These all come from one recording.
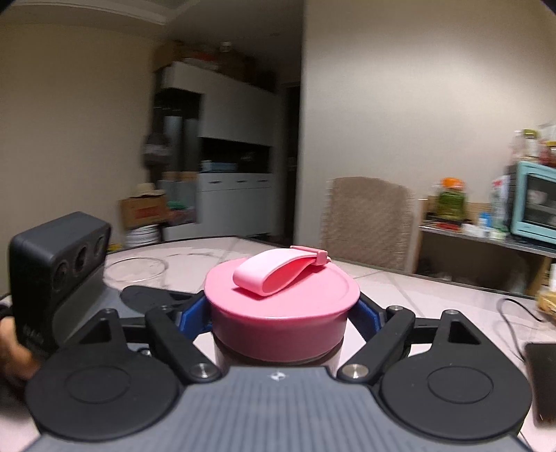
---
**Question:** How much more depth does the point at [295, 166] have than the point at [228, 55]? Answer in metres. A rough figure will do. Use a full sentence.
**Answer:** Along the optical axis, the point at [295, 166] is offset behind the point at [228, 55] by 0.98 meters.

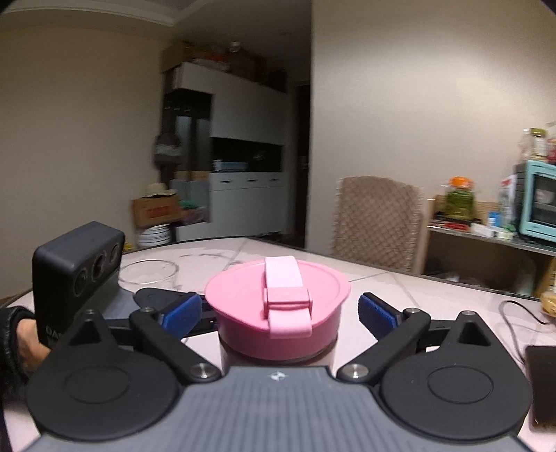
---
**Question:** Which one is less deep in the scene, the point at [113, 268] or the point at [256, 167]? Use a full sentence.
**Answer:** Out of the point at [113, 268] and the point at [256, 167], closest to the camera is the point at [113, 268].

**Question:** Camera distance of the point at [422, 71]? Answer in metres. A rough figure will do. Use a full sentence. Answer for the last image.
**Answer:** The depth of the point at [422, 71] is 0.98 meters.

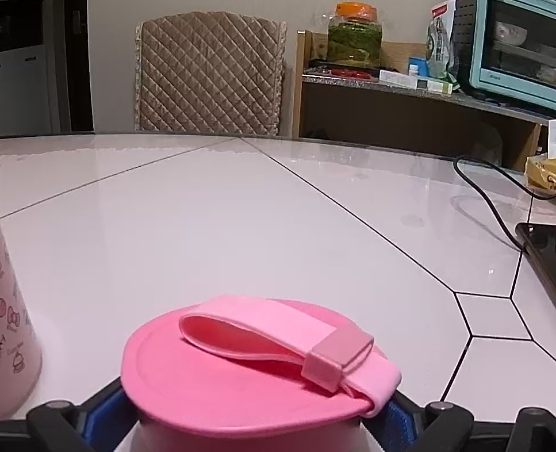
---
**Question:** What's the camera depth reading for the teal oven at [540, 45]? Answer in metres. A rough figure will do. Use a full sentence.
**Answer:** The photo places the teal oven at [540, 45] at a depth of 0.87 meters.

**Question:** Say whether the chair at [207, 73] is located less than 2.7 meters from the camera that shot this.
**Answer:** yep

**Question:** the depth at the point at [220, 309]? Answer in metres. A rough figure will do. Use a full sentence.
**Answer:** In camera coordinates, the point at [220, 309] has a depth of 0.14 meters.

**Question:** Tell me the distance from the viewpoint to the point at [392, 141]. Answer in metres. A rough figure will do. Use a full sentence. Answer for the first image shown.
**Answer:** In camera coordinates, the point at [392, 141] has a depth of 1.17 meters.

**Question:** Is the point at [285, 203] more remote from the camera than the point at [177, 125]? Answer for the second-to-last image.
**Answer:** yep

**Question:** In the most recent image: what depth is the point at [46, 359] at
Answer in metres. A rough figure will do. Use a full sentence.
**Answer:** The estimated depth of the point at [46, 359] from the camera is 0.18 meters.

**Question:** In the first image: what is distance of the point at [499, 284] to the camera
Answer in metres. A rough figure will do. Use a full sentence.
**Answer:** The range from the camera to the point at [499, 284] is 0.86 meters.

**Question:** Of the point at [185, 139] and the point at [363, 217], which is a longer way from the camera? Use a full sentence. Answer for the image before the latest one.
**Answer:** Out of the point at [185, 139] and the point at [363, 217], the one further from the camera is the point at [185, 139].

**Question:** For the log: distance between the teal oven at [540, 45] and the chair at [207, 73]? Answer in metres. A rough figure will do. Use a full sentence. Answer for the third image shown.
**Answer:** The distance from the teal oven at [540, 45] to the chair at [207, 73] is 0.90 meters.

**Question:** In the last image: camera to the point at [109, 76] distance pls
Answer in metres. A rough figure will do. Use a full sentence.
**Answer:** From the lens, the point at [109, 76] is about 1.32 meters away.

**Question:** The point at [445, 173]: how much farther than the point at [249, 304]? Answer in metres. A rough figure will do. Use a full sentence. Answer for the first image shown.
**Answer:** The difference in camera distance, the point at [445, 173] minus the point at [249, 304], is 0.93 meters.

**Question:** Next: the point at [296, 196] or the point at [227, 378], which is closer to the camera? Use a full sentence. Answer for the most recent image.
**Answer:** Of the point at [296, 196] and the point at [227, 378], the lower depth value goes to the point at [227, 378].

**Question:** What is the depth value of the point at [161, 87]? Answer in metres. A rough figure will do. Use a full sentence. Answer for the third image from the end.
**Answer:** The distance from the camera to the point at [161, 87] is 1.93 meters.

